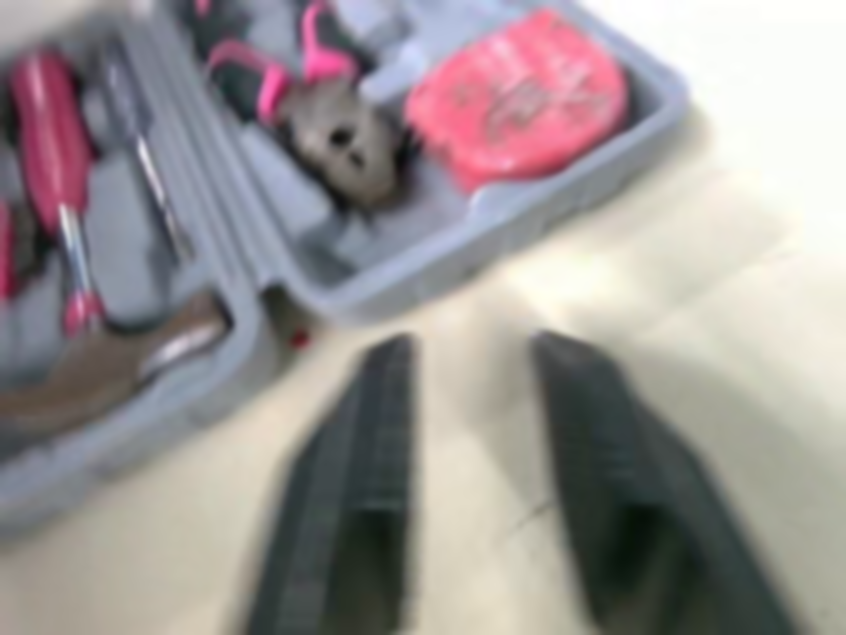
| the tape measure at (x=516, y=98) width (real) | 5.7 cm |
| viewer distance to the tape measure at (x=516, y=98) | 15.1 cm |
